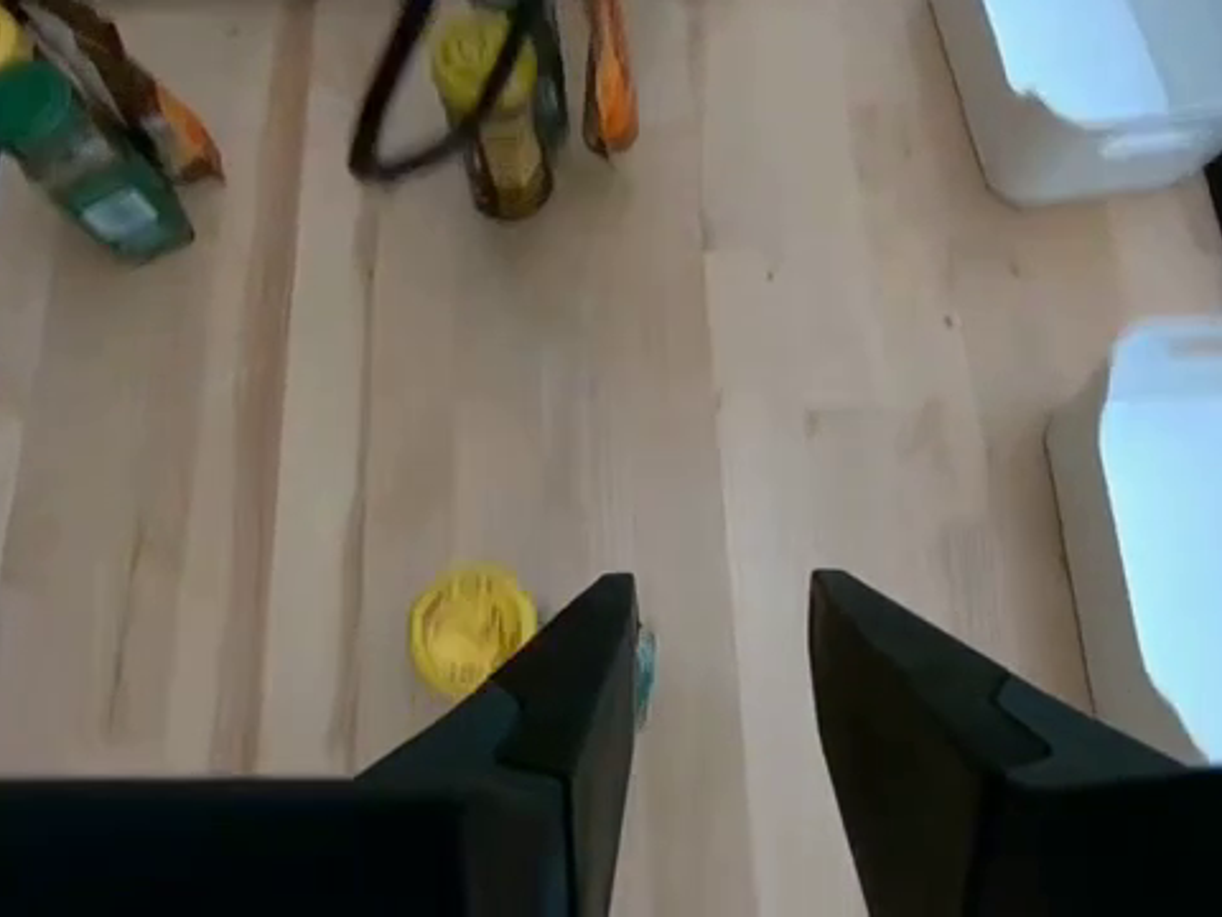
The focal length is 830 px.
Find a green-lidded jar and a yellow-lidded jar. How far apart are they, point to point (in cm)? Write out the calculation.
Green-lidded jar: at (87, 166), depth ~ 39.7 cm
Yellow-lidded jar: at (472, 612), depth ~ 30.9 cm
Gap across the image ~ 28.7 cm
Depth gap = 39.7 - 30.9 = 8.8 cm
Straight-line distance = sqrt(gap across the image**2 + depth gap**2) = sqrt(28.7**2 + 8.8**2) = 30.0 cm
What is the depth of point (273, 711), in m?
0.401
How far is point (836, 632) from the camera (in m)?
0.091
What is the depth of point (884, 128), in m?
0.495
